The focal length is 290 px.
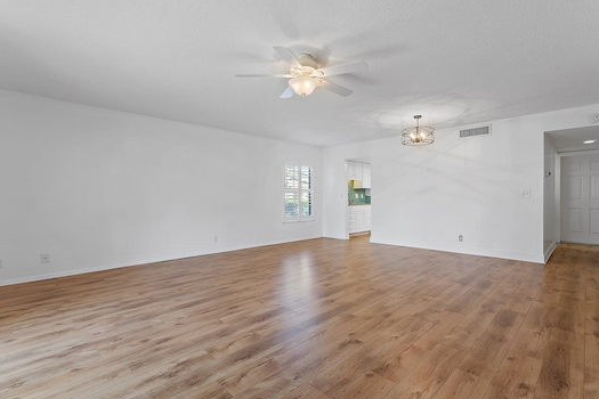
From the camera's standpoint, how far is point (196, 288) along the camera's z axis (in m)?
3.69

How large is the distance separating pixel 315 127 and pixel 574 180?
6448 millimetres

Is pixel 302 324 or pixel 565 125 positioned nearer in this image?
pixel 302 324

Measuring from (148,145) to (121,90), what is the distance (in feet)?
4.65

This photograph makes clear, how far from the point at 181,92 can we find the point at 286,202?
3919mm

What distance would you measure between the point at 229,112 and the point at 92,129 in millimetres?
2129

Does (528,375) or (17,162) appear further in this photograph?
(17,162)

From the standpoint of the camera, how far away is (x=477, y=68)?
2988 mm

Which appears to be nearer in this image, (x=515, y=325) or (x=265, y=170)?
(x=515, y=325)

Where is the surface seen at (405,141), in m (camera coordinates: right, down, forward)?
(2.32, -1.25, 6.03)

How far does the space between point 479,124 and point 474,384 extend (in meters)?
4.99

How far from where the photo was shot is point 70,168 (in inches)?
179

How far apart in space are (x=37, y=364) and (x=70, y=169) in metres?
3.34

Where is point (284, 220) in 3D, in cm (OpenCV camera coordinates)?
(-34, 54, 730)

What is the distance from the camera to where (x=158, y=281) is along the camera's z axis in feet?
13.4

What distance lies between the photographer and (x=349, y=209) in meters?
8.09

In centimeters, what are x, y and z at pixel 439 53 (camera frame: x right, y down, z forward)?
(138, -143, 269)

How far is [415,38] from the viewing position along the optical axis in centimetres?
245

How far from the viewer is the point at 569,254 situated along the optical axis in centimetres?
520

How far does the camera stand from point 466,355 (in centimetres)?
197

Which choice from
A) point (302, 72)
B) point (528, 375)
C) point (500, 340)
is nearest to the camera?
point (528, 375)

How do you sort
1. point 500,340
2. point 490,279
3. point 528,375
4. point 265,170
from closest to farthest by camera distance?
point 528,375 → point 500,340 → point 490,279 → point 265,170

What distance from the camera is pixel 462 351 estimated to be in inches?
79.4
